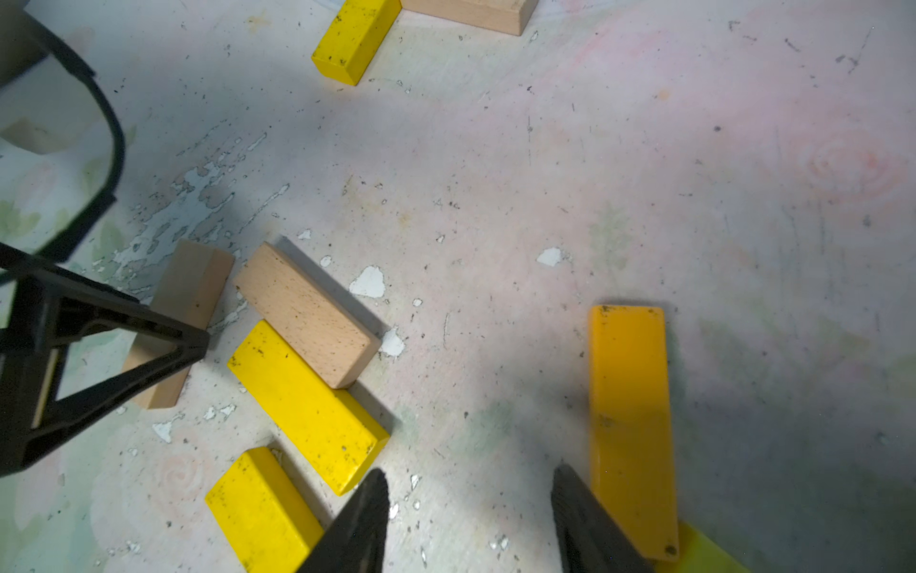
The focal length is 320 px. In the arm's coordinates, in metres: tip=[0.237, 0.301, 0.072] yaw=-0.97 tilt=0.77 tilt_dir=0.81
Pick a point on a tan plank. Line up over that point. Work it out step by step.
Tan plank: at (313, 323)
Spot straight below the gripper: (487, 448)
Gap right in the picture ≈ -0.089 m
Gap up in the picture ≈ 0.055 m
Picture right, in the arm's axes = (cos(yaw), sin(yaw)) = (cos(-0.97), sin(-0.97)) = (0.565, -0.825)
Picture up, in the arm's axes = (-sin(yaw), cos(yaw)) = (0.825, 0.565)
Move = gap right × picture right + gap up × picture up = -0.089 × (0.565, -0.825) + 0.055 × (0.825, 0.565) = (-0.005, 0.104) m
Target = tip + move = (0.237, 0.301) + (-0.005, 0.104) = (0.232, 0.405) m
Length of the move = √((-0.005)² + 0.104²) = 0.104 m
Lined up before moving (within 0.02 m)? 0.104 ≥ 0.02, so no
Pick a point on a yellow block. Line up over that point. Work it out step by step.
Yellow block: at (326, 422)
Spot straight below the gripper: (487, 448)
Gap right in the picture ≈ -0.076 m
Gap up in the picture ≈ 0.010 m
Picture right, in the arm's axes = (cos(yaw), sin(yaw)) = (cos(-0.97), sin(-0.97)) = (0.565, -0.825)
Picture up, in the arm's axes = (-sin(yaw), cos(yaw)) = (0.825, 0.565)
Move = gap right × picture right + gap up × picture up = -0.076 × (0.565, -0.825) + 0.010 × (0.825, 0.565) = (-0.035, 0.068) m
Target = tip + move = (0.237, 0.301) + (-0.035, 0.068) = (0.202, 0.369) m
Length of the move = √((-0.035)² + 0.068²) = 0.076 m
Lined up before moving (within 0.02 m)? 0.076 ≥ 0.02, so no
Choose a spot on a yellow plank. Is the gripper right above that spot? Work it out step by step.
Yellow plank: at (272, 528)
Spot straight below the gripper: (487, 448)
Gap right in the picture ≈ -0.098 m
Gap up in the picture ≈ -0.033 m
Picture right, in the arm's axes = (cos(yaw), sin(yaw)) = (cos(-0.97), sin(-0.97)) = (0.565, -0.825)
Picture up, in the arm's axes = (-sin(yaw), cos(yaw)) = (0.825, 0.565)
Move = gap right × picture right + gap up × picture up = -0.098 × (0.565, -0.825) + (-0.033) × (0.825, 0.565) = (-0.083, 0.062) m
Target = tip + move = (0.237, 0.301) + (-0.083, 0.062) = (0.154, 0.363) m
Length of the move = √((-0.083)² + 0.062²) = 0.104 m
Lined up (within 0.02 m)? 0.104 ≥ 0.02, so no
